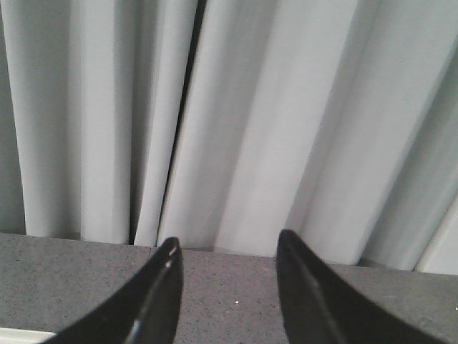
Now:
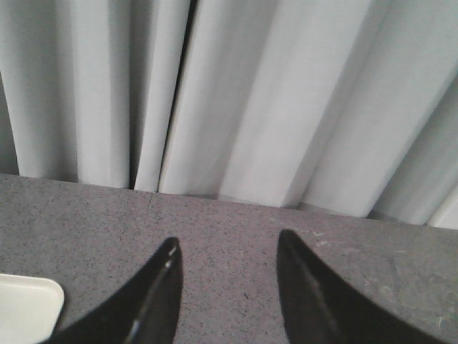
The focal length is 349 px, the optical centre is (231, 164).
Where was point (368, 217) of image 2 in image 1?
[358, 264]
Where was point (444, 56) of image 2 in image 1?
[406, 116]
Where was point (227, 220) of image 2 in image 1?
[222, 271]
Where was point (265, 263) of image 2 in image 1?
[259, 312]
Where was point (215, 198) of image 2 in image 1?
[211, 250]
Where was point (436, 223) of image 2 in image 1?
[423, 269]
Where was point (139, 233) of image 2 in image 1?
hidden
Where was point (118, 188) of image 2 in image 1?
[118, 244]
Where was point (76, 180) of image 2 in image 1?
[79, 238]
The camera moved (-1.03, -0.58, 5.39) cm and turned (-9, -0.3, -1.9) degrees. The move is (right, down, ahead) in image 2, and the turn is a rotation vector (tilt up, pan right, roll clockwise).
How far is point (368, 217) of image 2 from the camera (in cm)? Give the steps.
Match in image 1: (358, 264)
Lens distortion: small
Without the rotation = (358, 264) rotated by (9, 0.3, 1.9) degrees = (354, 211)
Parallax in x = 354 − 368 = -14 px
Pixels from centre = 354 − 231 = 123 px
Depth = (focal length × move right − pixels from centre × move ahead) / parallax = (349 × (-1.03) − 123 × 5.39) / (-14) = (-359.47 − 662.97) / (-14) = -1022.44 / (-14) = 73.0 cm
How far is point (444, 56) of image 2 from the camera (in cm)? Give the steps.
Match in image 1: (406, 116)
Lens distortion: small
Without the rotation = (406, 116) rotated by (9, 0.3, 1.9) degrees = (417, 64)
Parallax in x = 417 − 444 = -27 px
Pixels from centre = 417 − 231 = 186 px
Depth = (focal length × move right − pixels from centre × move ahead) / parallax = (349 × (-1.03) − 186 × 5.39) / (-27) = (-359.47 − 1002.54) / (-27) = -1362.01 / (-27) = 50.4 cm
